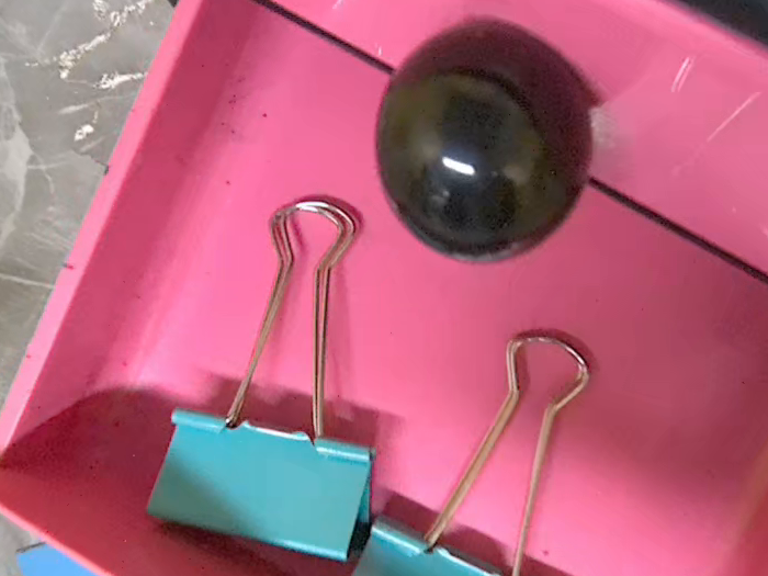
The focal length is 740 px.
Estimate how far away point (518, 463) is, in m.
0.182
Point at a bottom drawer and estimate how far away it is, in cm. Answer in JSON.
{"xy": [727, 436], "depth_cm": 17.5}
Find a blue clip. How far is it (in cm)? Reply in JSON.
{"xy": [252, 481], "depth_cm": 17.7}
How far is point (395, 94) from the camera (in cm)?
9.8
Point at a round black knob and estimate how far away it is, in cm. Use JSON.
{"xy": [486, 106], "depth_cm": 9.3}
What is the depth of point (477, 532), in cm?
18.2
